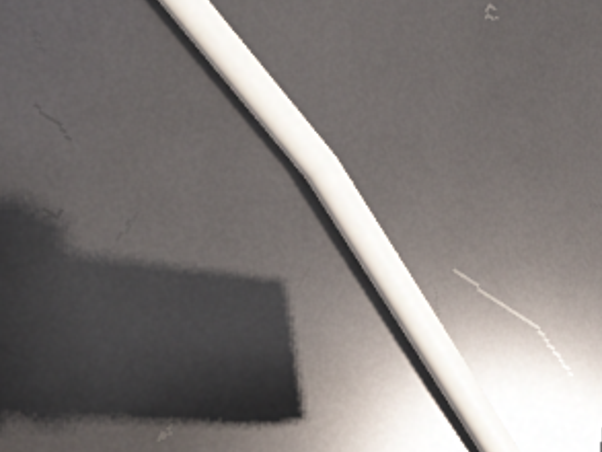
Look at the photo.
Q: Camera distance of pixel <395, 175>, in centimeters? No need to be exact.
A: 18 centimetres
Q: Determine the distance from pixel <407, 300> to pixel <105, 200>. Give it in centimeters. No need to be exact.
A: 5 centimetres
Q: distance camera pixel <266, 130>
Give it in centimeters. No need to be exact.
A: 17 centimetres
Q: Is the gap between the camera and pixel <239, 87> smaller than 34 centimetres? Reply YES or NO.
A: YES
